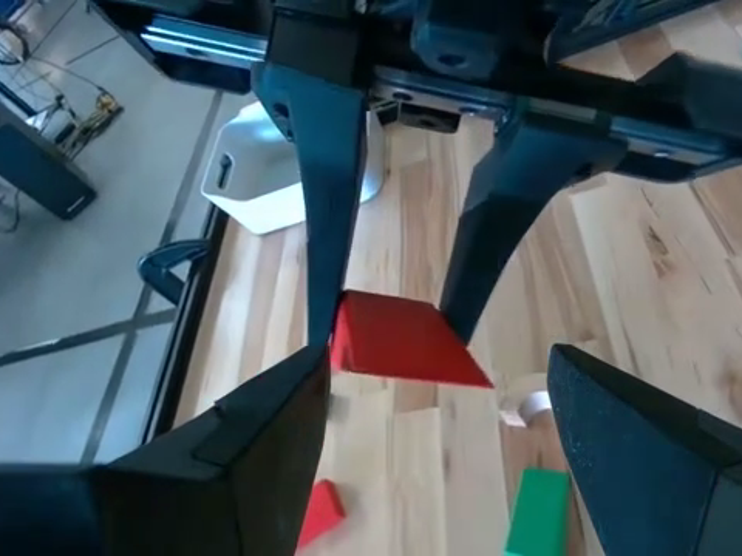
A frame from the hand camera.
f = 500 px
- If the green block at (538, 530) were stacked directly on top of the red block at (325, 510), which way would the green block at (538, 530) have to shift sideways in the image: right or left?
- Left.
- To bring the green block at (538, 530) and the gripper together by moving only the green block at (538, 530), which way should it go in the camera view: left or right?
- Left.
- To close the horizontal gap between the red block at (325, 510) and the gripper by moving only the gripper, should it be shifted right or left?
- Left.
